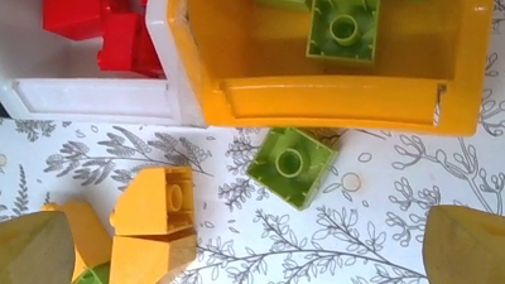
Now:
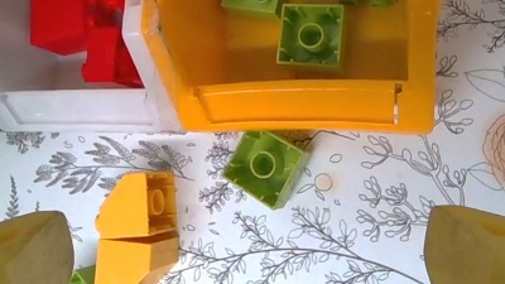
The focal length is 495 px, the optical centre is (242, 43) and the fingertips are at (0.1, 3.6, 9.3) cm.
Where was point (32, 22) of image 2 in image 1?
[45, 5]
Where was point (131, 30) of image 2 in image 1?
[156, 18]
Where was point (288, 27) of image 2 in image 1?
[319, 18]
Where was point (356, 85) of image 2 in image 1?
[393, 82]
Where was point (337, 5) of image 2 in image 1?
out of view
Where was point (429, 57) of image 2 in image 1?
[480, 56]
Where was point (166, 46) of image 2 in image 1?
[192, 35]
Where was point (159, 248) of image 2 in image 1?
[177, 246]
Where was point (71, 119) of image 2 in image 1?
[85, 108]
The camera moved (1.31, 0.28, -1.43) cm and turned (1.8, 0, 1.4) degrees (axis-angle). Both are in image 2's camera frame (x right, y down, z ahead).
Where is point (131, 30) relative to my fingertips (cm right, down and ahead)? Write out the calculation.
Same point in image 1: (156, 18)
Lens distortion: small
With the camera's turn undone = (156, 18) rotated by (-1.8, 0, -1.4) degrees = (156, 36)
Parallax in x = 156 - 131 = 25 px
Pixels from centre = 156 - 242 = -86 px
Depth = (focal length × move right - pixels from centre × move ahead) / parallax = (495 × 1.31 - (-86) × (-1.43)) / 25 = (648.45 - 122.98) / 25 = 525.47 / 25 = 21.0 cm
Right of the camera = (x - centre x) × depth / focal length = (131 - 242) × 21.0 / 495 = -4.7 cm
Down from the camera = (y - centre y) × depth / focal length = (30 - 43) × 21.0 / 495 = -0.6 cm
Offset = (right, down, depth) - fingertips = (-4.7, -0.6, 21.0) - (0.1, 3.6, 9.3) = (-4.8, -4.2, 11.7) cm
Would closing now pinch that exact spot? no
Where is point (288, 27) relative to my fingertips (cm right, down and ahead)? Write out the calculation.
Same point in image 1: (319, 18)
Lens distortion: small
With the camera's turn undone = (319, 18) rotated by (-1.8, 0, -1.4) degrees = (318, 32)
Parallax in x = 318 - 288 = 30 px
Pixels from centre = 318 - 242 = 76 px
Depth = (focal length × move right - pixels from centre × move ahead) / parallax = (495 × 1.31 - 76 × (-1.43)) / 30 = (648.45 - (-108.68)) / 30 = 757.13 / 30 = 25.2 cm
Right of the camera = (x - centre x) × depth / focal length = (288 - 242) × 25.2 / 495 = 2.3 cm
Down from the camera = (y - centre y) × depth / focal length = (27 - 43) × 25.2 / 495 = -0.8 cm
Offset = (right, down, depth) - fingertips = (2.3, -0.8, 25.2) - (0.1, 3.6, 9.3) = (2.2, -4.4, 15.9) cm
Would closing now pinch that exact spot? no
